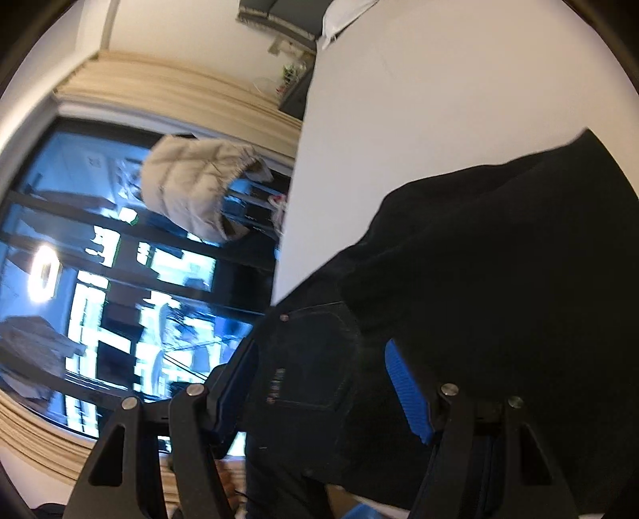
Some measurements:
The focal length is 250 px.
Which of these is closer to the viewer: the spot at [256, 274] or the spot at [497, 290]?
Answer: spot at [497, 290]
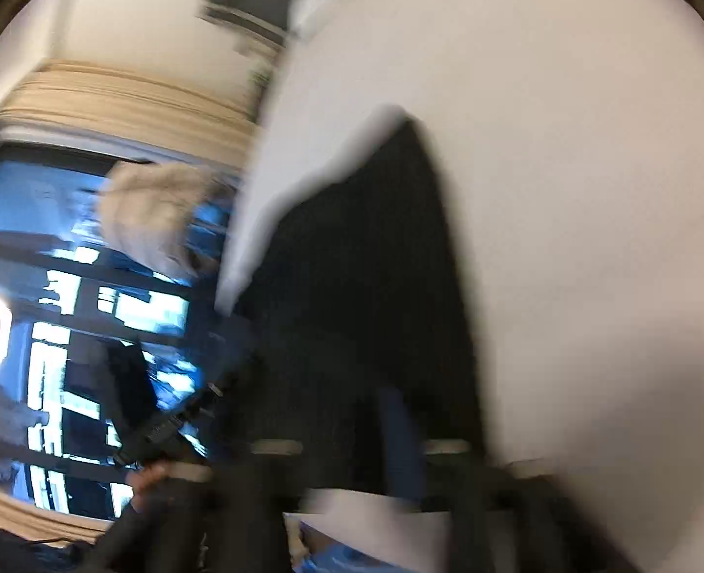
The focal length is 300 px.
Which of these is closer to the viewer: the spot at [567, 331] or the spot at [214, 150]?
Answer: spot at [567, 331]
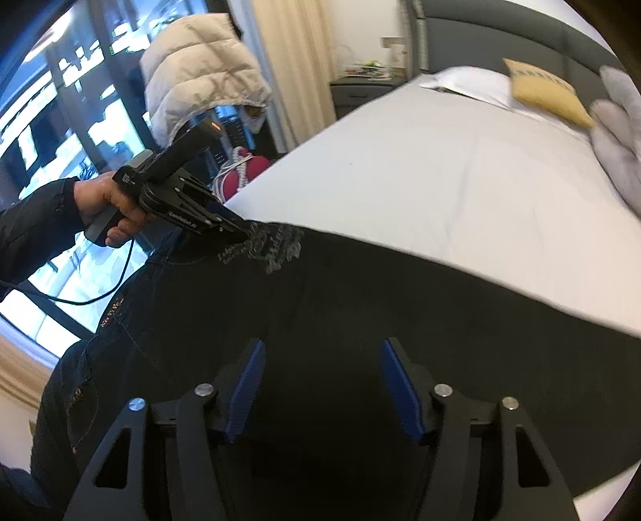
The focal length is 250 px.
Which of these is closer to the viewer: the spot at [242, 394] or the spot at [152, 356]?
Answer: spot at [242, 394]
